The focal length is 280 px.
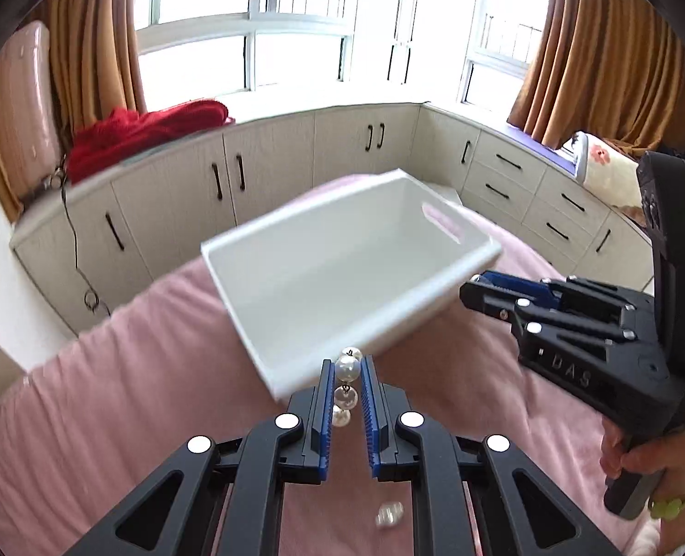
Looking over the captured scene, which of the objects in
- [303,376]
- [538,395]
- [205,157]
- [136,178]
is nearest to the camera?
[303,376]

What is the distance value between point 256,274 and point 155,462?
0.25 metres

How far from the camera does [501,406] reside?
0.26 meters

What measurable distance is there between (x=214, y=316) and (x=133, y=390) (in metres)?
0.14

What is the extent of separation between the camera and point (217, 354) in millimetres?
291

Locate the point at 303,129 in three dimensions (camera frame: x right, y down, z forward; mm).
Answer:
(-136, -530, 900)

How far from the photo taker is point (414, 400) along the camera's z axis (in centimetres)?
27.2

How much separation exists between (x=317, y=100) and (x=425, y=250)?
916 mm

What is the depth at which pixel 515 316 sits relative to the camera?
0.380ft

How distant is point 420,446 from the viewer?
0.06 m

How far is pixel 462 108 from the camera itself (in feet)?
4.45

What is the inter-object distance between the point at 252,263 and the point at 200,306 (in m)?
0.10

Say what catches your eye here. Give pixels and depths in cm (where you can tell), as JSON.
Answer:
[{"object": "green bracelet", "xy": [670, 503]}, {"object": "pearl earring", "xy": [347, 370], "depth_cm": 11.9}]

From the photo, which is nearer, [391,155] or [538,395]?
[538,395]

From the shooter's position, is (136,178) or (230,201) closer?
(136,178)

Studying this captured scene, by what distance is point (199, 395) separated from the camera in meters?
0.26

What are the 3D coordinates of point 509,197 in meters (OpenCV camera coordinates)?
(0.801, -0.401, 1.154)

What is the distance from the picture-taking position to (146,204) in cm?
63.8
